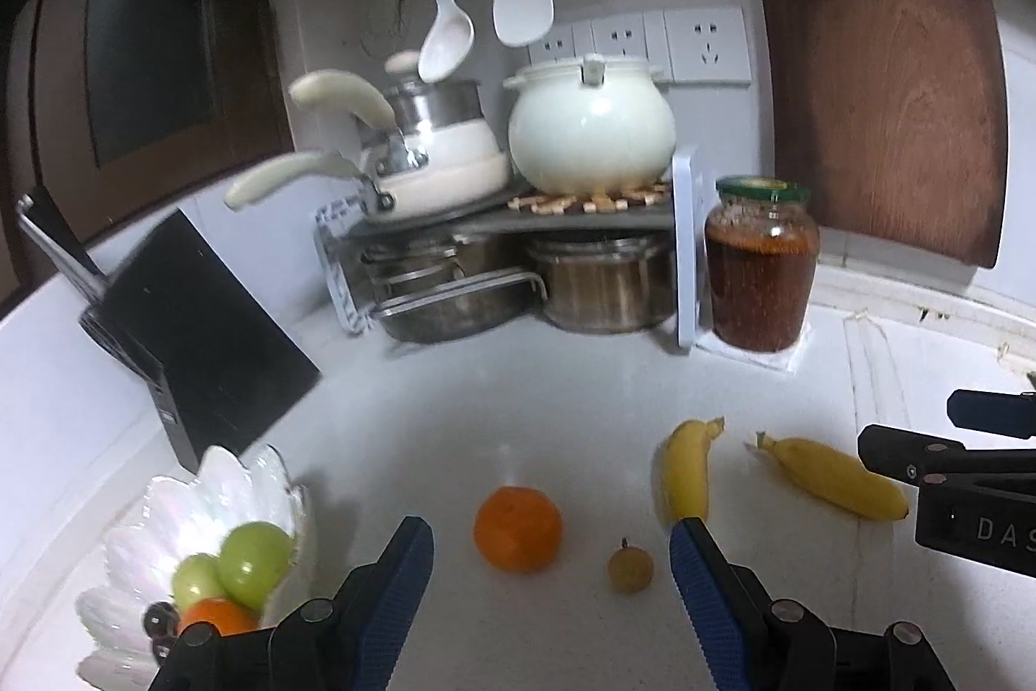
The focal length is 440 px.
Suppose the white shell-shaped fruit bowl at (x=189, y=517) and a cup placed at the exact middle of the image trade positions. Which way does the cup travel, right or left?
left
Which of the small round brown fruit at (x=630, y=566) or the orange at (x=518, y=527) would be the wrong answer to 'which is smaller in real life?'
the orange
Suppose a life-size photo of the small round brown fruit at (x=630, y=566) is scaled to the real-world size of the orange at (x=518, y=527). Does it get enlarged?
yes
